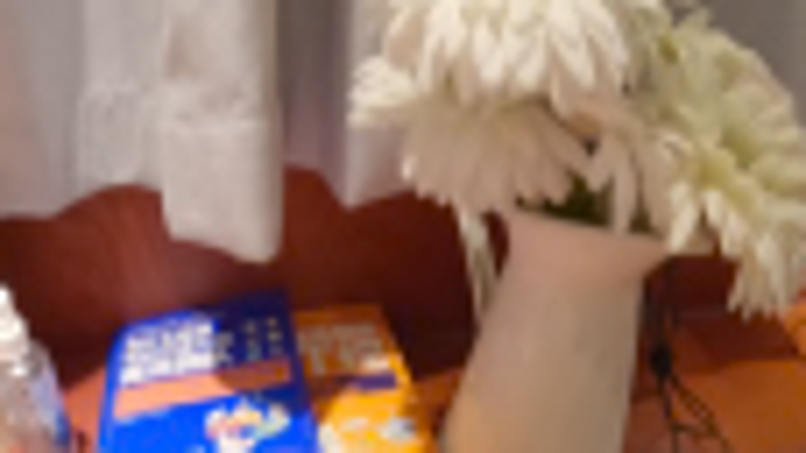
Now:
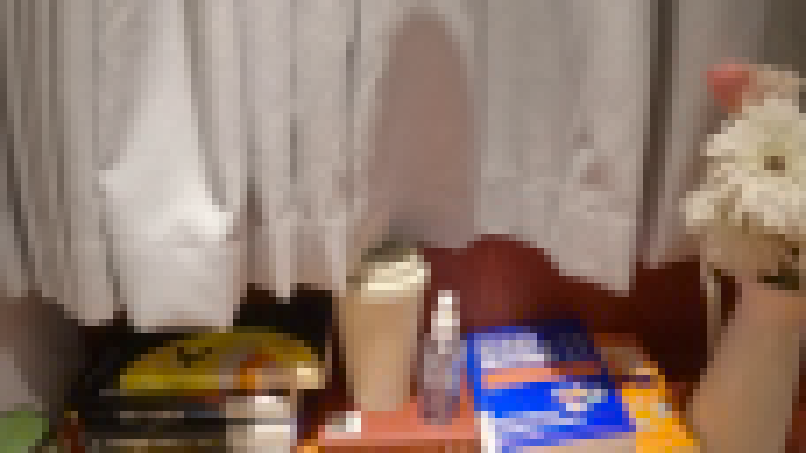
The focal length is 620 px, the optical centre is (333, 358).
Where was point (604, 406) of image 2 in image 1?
[281, 441]
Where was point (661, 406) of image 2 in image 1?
[399, 427]
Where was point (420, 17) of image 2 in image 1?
out of view
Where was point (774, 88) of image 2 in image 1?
out of view
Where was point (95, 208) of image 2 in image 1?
out of view
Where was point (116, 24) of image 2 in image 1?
out of view
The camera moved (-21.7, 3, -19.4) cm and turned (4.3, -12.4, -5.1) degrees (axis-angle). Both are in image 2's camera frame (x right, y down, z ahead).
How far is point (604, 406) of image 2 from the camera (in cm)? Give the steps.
Match in image 1: (281, 441)
Lens distortion: too large to triangulate
Estimated depth ≈ 55.2 cm
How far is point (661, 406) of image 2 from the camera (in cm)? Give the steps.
Match in image 1: (399, 427)
Lens distortion: too large to triangulate
Estimated depth ≈ 57.5 cm
